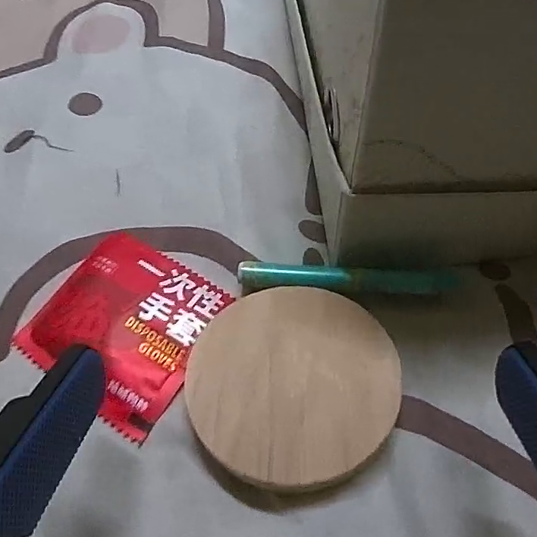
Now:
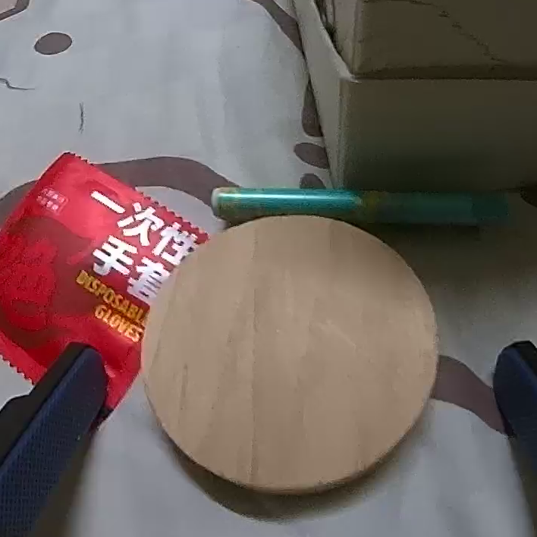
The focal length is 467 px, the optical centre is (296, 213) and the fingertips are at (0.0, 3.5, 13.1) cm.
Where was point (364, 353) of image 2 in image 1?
[348, 390]
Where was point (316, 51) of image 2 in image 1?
[320, 145]
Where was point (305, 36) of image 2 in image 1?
[309, 119]
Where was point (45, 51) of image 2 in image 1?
[78, 112]
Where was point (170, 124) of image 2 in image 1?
[196, 198]
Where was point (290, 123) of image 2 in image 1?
[296, 201]
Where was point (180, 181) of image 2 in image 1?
[207, 249]
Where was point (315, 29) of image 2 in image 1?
[319, 124]
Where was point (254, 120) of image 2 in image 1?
[266, 197]
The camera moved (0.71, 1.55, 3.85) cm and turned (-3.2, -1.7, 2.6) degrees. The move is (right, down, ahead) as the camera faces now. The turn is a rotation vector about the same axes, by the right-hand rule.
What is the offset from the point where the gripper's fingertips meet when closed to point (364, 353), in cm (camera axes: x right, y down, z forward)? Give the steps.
Same point in image 1: (348, 390)
Lens distortion: small
Corrected for the turn = (348, 390) rotated by (3.2, 1.7, -2.6) degrees = (368, 359)
Disparity in y = 359 - 353 = 6 px, too small to triangulate
Depth ~ 9.3 cm
Right of the camera = (x - centre x) * depth / focal length = (364 - 296) * 9.3 / 467 = 1.4 cm
Down from the camera = (y - centre y) * depth / focal length = (353 - 213) * 9.3 / 467 = 2.8 cm
From the fingertips = (right, down, depth) - fingertips = (1.4, 2.8, 9.3) - (0.0, 3.5, 13.1) = (1.4, -0.7, -3.8) cm
Between the fingers? maybe
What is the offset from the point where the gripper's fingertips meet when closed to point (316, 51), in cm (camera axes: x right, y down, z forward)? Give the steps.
Same point in image 1: (320, 145)
Lens distortion: too large to triangulate
Depth ~ 13.9 cm
Right of the camera ~ 0.6 cm
Down from the camera ~ -5.0 cm
From the fingertips = (right, down, depth) - fingertips = (0.6, -5.0, 13.9) - (0.0, 3.5, 13.1) = (0.6, -8.5, 0.8) cm
Between the fingers? no
